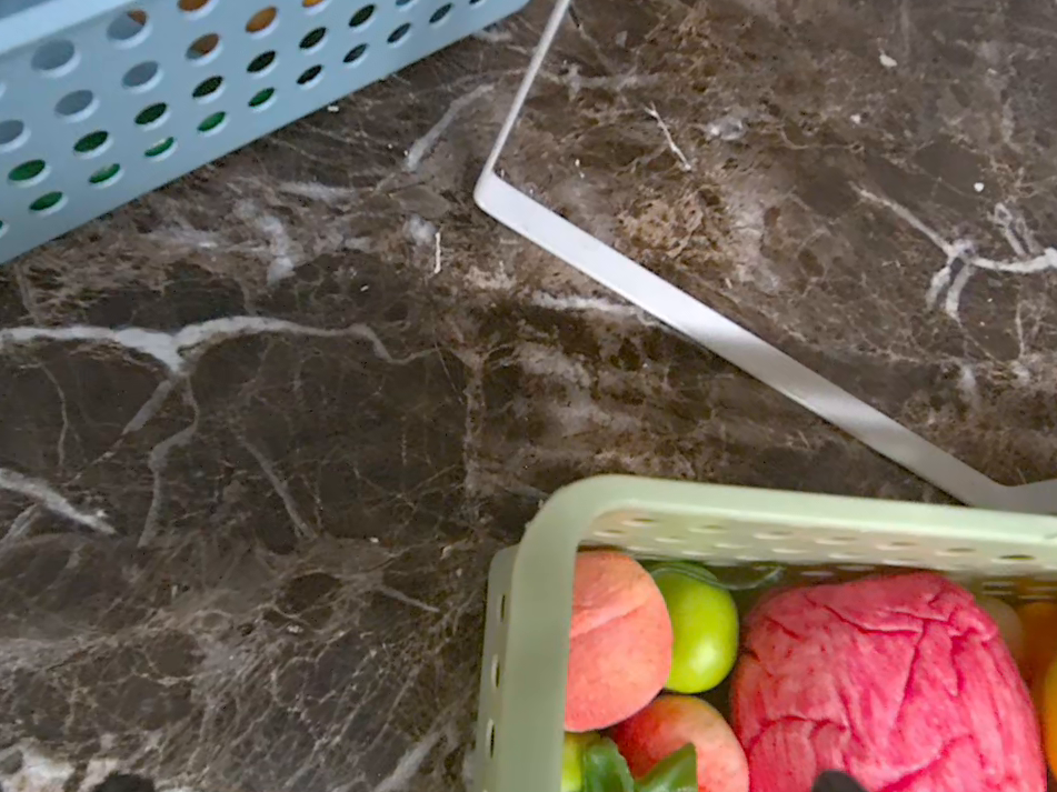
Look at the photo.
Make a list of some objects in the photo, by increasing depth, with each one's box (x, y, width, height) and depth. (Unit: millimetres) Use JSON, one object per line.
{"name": "pink peach", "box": [565, 551, 109, 181], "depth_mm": 165}
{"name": "green lime", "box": [656, 571, 83, 123], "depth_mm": 187}

